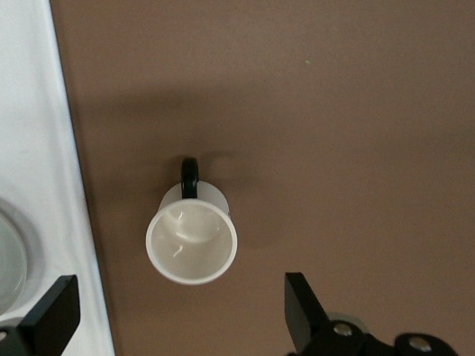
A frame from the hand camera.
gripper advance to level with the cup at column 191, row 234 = 0.281 m.
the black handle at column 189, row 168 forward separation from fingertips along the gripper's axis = 0.245 m.
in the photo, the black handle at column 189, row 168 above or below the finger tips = Above.
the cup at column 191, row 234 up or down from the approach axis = Down.
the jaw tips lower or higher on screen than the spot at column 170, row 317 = Higher.
